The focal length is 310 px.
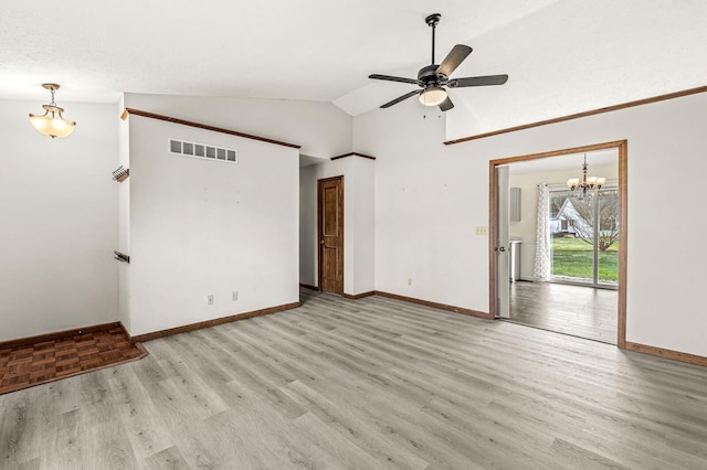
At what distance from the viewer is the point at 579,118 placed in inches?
146

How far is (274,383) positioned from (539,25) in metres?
4.38

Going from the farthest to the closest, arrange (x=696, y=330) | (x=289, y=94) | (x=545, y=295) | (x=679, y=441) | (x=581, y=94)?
1. (x=545, y=295)
2. (x=289, y=94)
3. (x=581, y=94)
4. (x=696, y=330)
5. (x=679, y=441)

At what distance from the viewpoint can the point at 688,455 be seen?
1.83 m

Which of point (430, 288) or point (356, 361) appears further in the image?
point (430, 288)

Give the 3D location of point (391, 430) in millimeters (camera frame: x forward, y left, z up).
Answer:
(2068, -252, -1298)

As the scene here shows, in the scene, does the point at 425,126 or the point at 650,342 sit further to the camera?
the point at 425,126

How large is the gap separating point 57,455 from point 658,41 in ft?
19.2

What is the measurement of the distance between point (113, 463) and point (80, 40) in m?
3.00

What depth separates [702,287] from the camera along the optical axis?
10.1ft

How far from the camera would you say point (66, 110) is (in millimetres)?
3896

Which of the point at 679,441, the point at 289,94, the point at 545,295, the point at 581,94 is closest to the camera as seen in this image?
the point at 679,441

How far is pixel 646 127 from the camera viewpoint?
3309 mm

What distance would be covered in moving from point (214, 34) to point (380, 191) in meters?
3.82

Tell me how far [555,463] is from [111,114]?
5.76m

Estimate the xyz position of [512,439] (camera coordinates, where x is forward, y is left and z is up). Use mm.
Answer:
(1978, -1003, -1297)

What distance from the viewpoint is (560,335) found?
3838 mm

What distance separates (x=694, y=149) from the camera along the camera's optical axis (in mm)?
3076

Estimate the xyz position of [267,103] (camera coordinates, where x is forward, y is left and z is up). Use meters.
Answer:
(4.98, 1.37, 2.11)

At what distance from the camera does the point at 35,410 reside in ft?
7.63

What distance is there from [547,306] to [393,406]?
4.13 meters

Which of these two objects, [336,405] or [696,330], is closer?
[336,405]

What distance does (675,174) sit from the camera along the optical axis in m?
3.17
